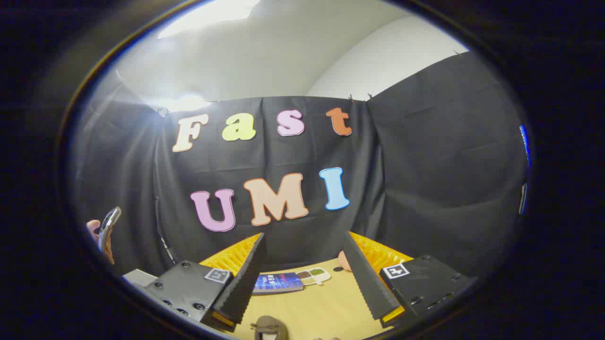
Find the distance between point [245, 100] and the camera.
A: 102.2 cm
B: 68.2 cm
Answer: A
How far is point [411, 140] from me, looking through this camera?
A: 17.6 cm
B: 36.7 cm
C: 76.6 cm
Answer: C
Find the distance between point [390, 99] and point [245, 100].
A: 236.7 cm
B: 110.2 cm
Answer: B
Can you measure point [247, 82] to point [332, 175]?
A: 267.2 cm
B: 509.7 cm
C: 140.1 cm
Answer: A
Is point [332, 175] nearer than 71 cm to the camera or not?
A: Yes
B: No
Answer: B
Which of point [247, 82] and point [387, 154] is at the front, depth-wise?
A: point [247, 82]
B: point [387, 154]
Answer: B
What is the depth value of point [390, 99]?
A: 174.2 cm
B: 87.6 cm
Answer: B
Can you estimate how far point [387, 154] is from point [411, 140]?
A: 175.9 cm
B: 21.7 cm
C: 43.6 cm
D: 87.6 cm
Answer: B
